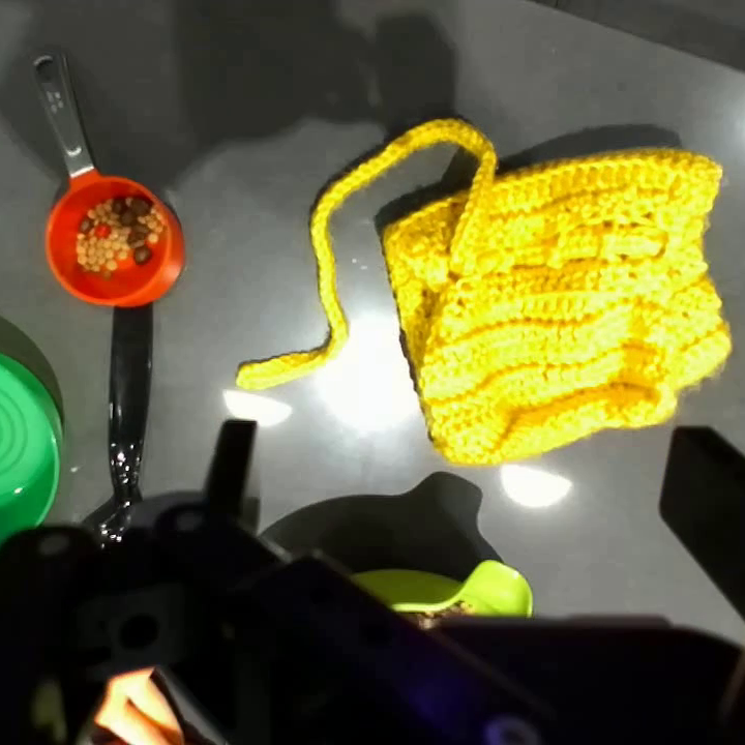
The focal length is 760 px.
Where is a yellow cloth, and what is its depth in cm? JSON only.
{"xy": [565, 311], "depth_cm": 37.6}
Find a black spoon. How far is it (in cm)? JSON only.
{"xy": [130, 404], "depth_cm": 43.0}
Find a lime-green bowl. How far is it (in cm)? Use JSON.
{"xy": [498, 591], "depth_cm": 43.5}
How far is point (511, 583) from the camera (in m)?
0.44
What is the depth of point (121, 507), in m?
0.45
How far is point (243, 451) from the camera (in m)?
0.14
